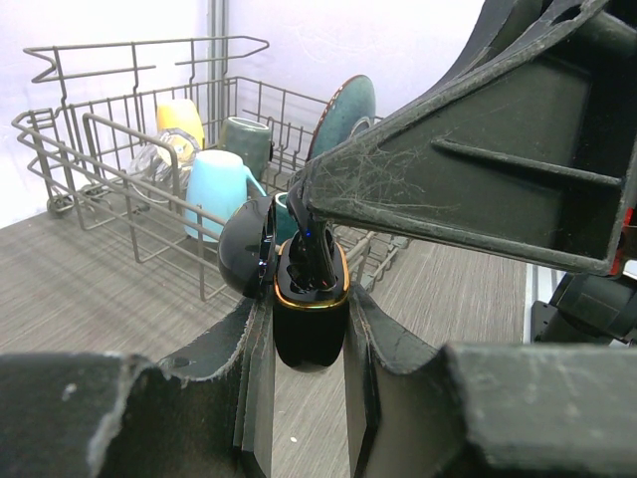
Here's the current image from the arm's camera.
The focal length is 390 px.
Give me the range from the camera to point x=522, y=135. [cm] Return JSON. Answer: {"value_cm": 10.4}
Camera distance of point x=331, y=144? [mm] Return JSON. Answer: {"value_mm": 561}
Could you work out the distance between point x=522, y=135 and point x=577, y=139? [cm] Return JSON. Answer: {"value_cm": 1.9}
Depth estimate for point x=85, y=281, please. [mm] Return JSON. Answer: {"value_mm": 480}
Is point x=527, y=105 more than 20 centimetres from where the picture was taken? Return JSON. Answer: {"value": false}
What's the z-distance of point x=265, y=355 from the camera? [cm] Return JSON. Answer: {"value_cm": 9.5}
